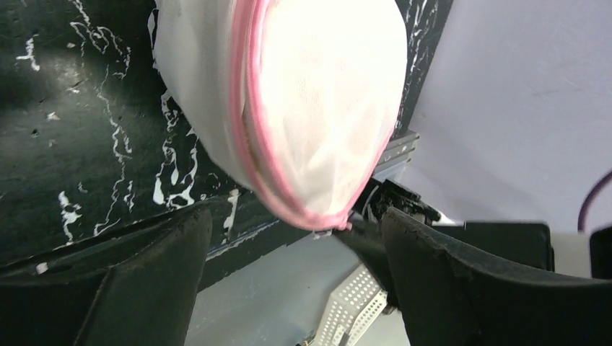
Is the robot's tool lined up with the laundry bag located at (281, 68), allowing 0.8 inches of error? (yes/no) no
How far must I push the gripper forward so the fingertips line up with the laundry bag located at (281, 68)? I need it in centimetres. approx. 4.4 centimetres
